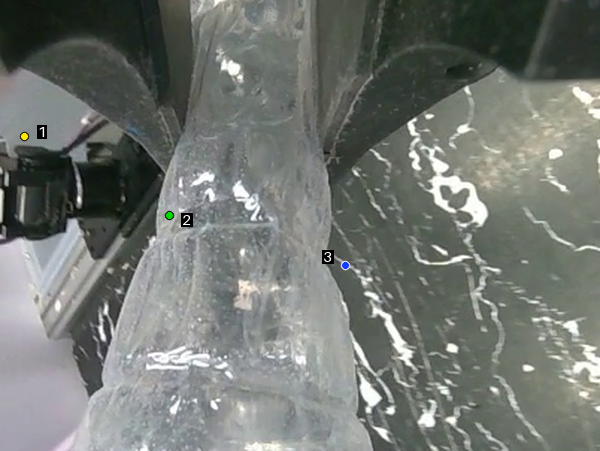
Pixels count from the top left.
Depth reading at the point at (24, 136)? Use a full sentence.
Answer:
The distance between the lens and the point at (24, 136) is 82.2 cm.
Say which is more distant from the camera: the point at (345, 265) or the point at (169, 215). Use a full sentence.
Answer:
For the point at (345, 265) versus the point at (169, 215), the deeper object is the point at (345, 265).
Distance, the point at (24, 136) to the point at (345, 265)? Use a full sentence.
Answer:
The real-world distance between the point at (24, 136) and the point at (345, 265) is approximately 59.7 cm.
